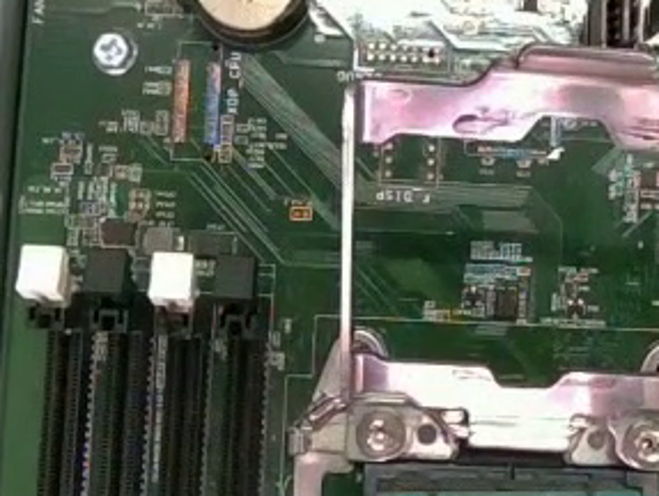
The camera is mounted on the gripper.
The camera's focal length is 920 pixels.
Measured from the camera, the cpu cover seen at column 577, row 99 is 0.158 m away.
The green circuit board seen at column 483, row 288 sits 0.162 m from the camera.
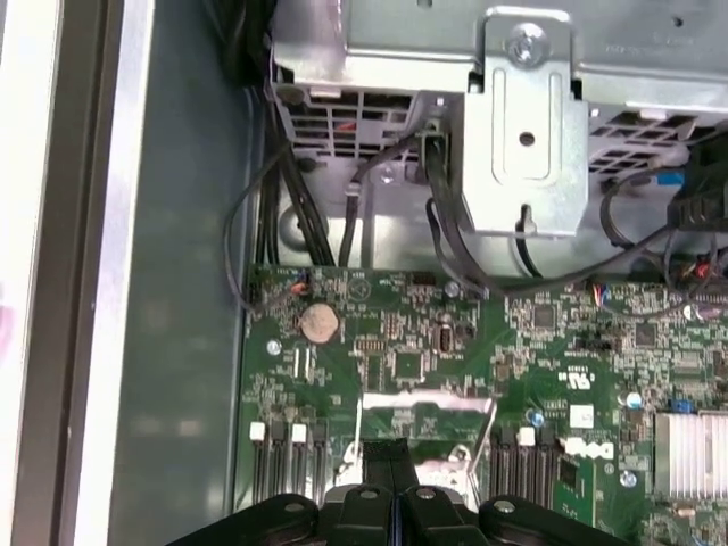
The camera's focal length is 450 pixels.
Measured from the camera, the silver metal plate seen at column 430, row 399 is 0.242 m away.
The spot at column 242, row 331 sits 0.241 m from the camera.
